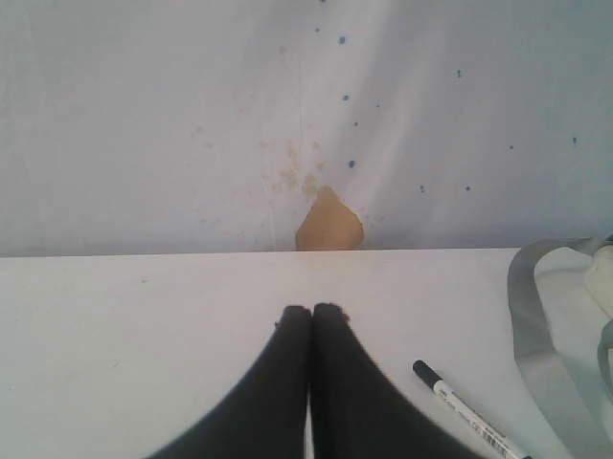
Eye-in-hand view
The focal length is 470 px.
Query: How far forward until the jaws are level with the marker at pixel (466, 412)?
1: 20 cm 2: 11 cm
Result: 1
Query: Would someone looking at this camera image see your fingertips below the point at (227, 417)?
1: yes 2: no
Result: 2
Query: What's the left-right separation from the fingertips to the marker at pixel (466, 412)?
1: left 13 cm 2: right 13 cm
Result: 2
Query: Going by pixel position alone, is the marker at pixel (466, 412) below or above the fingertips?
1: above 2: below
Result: 2
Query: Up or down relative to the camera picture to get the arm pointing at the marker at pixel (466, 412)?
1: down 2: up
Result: 1
